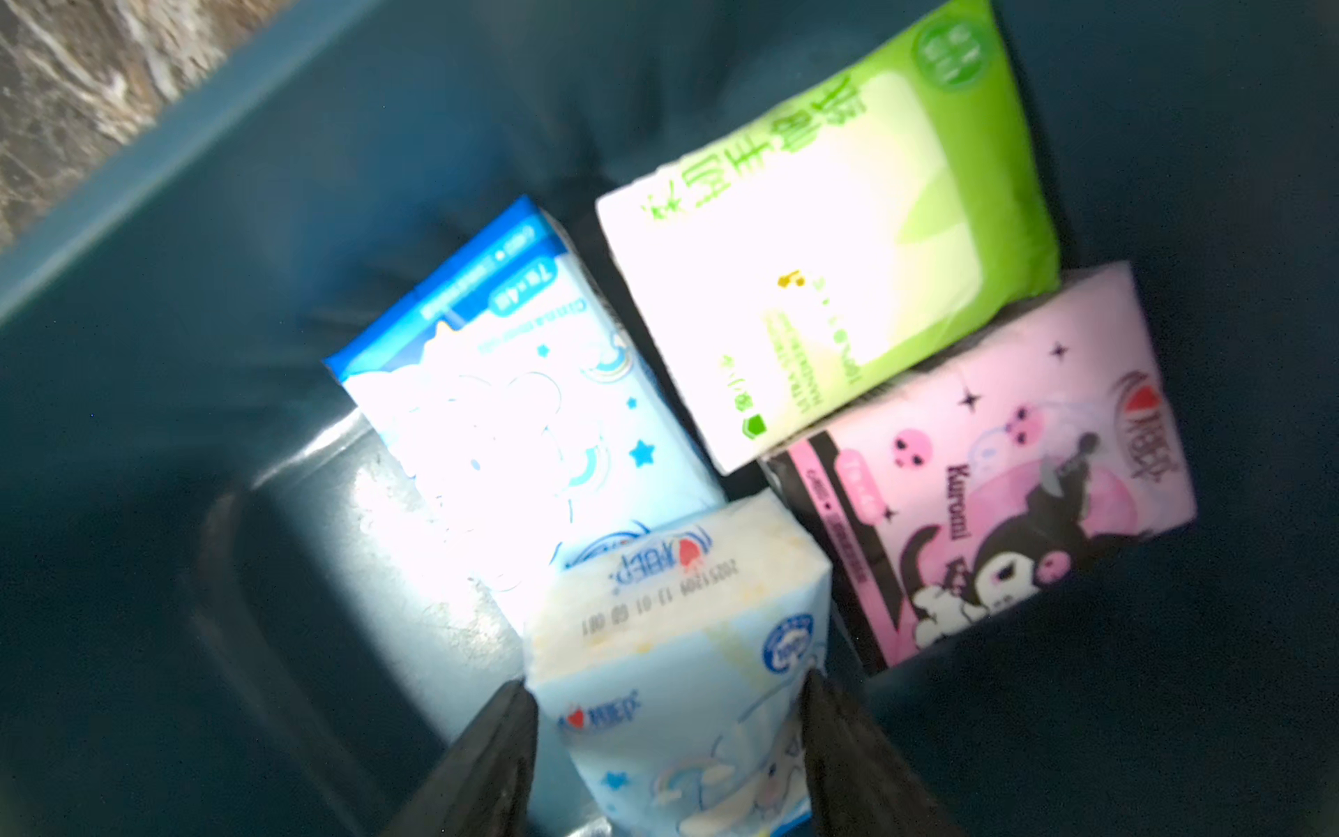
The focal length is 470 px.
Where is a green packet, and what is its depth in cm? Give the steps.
Pixel: (834, 239)
Opposite edges: (655, 340), (1027, 130)
Size in pixels = √((1027 - 655)² + (340 - 130)²) = 427 px
True size ≈ 7.0 cm
Depth = focal length × true size / size in pixels = 470 × 7.0 / 427 = 7.7 cm
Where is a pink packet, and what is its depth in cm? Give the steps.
Pixel: (969, 486)
Opposite edges: (943, 361), (1055, 582)
Size in pixels = √((1055 - 943)² + (582 - 361)²) = 248 px
True size ≈ 4.8 cm
Depth = focal length × true size / size in pixels = 470 × 4.8 / 248 = 9.1 cm
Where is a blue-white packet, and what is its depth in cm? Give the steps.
Pixel: (499, 381)
Opposite edges: (415, 482), (632, 345)
Size in pixels = √((632 - 415)² + (482 - 345)²) = 257 px
True size ≈ 5.1 cm
Depth = focal length × true size / size in pixels = 470 × 5.1 / 257 = 9.3 cm
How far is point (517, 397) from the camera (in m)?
0.09
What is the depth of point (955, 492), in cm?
8.7
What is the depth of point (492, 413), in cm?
9.2
